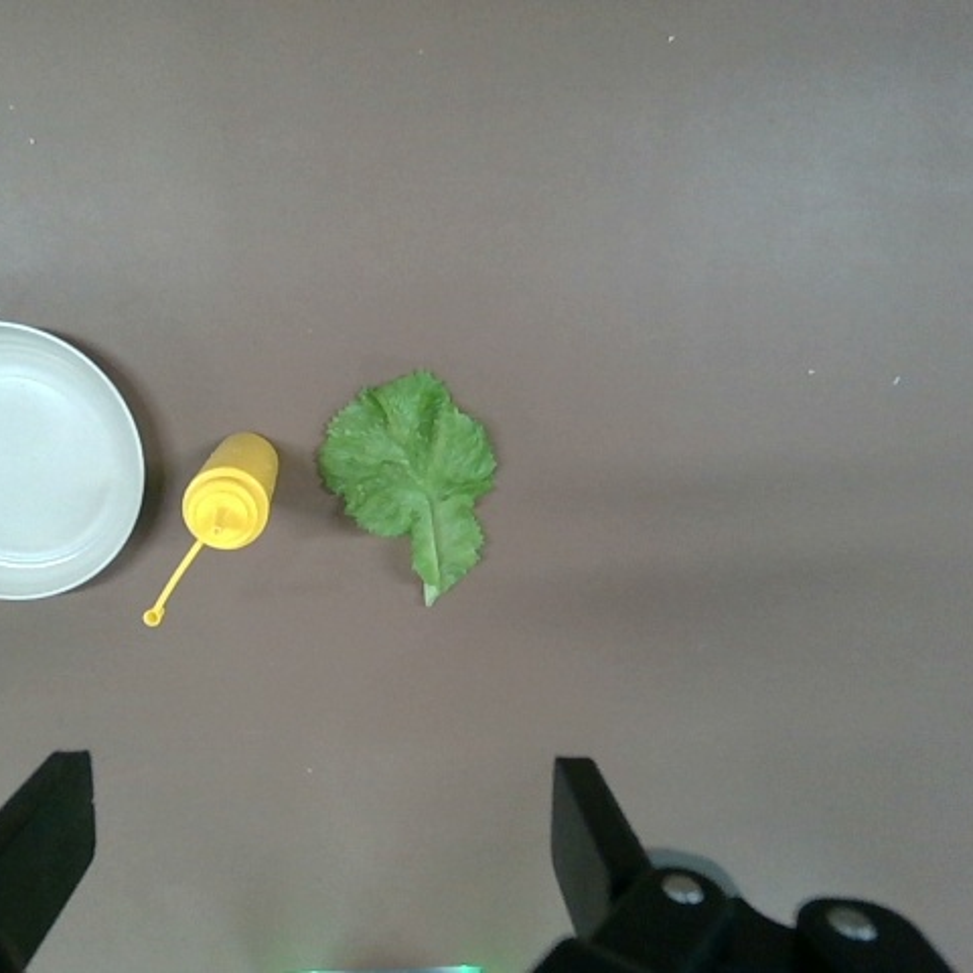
Cutting a strip off one side of this photo to lose the yellow squeeze bottle at (230, 495) but keep the leaf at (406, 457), which side should I cut, left or right?
Left
Explaining to a person looking back at the camera: is the leaf on their right or left relative to the yellow squeeze bottle at (230, 495)?
Left
